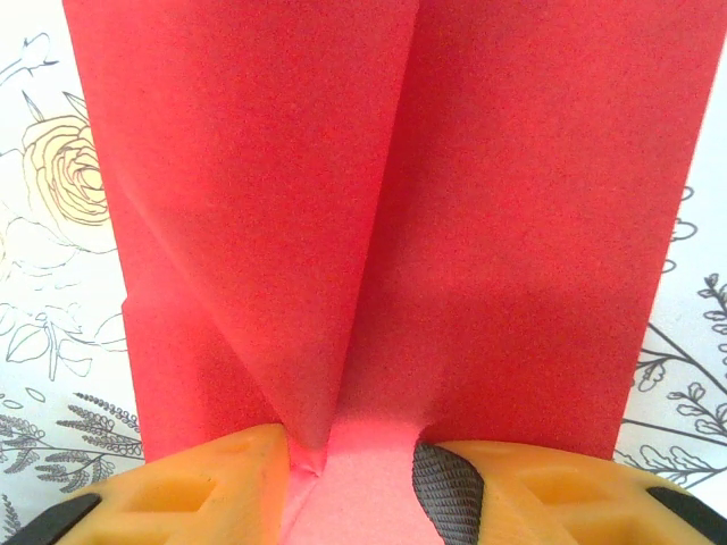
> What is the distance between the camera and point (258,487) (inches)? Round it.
about 3 inches
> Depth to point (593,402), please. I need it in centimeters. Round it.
about 7 centimeters
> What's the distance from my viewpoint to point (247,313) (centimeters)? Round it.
about 8 centimeters
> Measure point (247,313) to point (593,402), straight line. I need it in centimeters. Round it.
about 6 centimeters
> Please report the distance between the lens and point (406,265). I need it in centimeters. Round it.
about 7 centimeters
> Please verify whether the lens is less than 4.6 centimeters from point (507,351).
no
